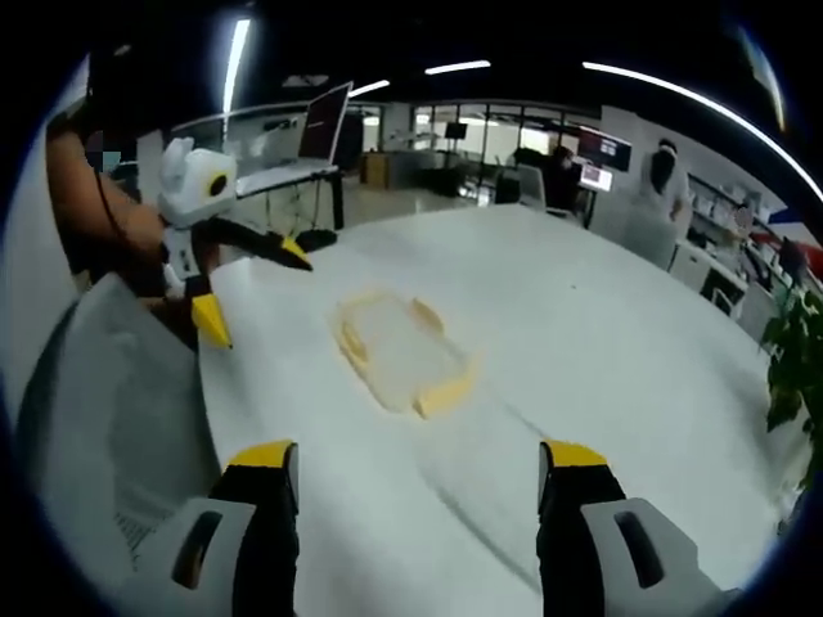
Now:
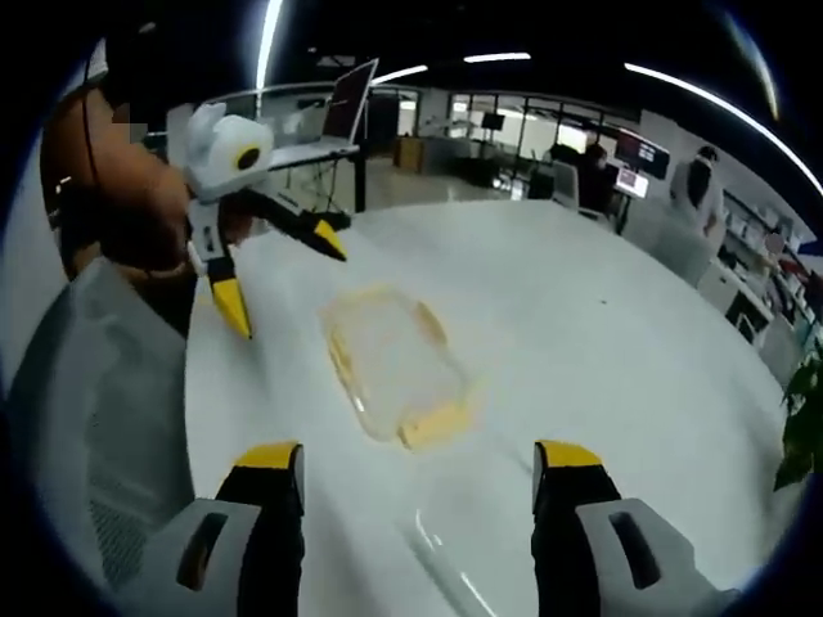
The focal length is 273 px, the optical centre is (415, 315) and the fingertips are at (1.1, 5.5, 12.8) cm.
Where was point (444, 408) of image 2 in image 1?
[448, 383]
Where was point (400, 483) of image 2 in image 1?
[417, 445]
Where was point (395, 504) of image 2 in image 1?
[418, 464]
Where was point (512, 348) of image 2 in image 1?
[500, 331]
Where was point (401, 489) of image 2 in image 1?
[422, 450]
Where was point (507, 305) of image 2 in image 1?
[491, 297]
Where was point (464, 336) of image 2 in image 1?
[458, 323]
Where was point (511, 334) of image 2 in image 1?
[497, 320]
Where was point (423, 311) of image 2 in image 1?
[419, 306]
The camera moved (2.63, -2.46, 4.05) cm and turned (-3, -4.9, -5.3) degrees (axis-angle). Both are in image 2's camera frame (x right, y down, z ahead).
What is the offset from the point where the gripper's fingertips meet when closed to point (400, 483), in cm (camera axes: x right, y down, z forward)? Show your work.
Match in image 1: (417, 445)
Lens distortion: too large to triangulate
Depth by eye ≈ 17.5 cm
Right of the camera ≈ -1.1 cm
Down from the camera ≈ 12.5 cm
Offset = (right, down, depth) - fingertips = (-1.1, 12.5, 17.5) - (1.1, 5.5, 12.8) = (-2.2, 7.0, 4.7) cm
If I closed now, would that point be between the fingertips? no
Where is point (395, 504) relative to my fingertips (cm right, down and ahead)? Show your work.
Match in image 1: (418, 464)
Lens distortion: too large to triangulate
Depth by eye ≈ 16.2 cm
Right of the camera ≈ -1.4 cm
Down from the camera ≈ 13.6 cm
Offset = (right, down, depth) - fingertips = (-1.4, 13.6, 16.2) - (1.1, 5.5, 12.8) = (-2.5, 8.1, 3.4) cm
If I closed now, would that point be between the fingertips? no
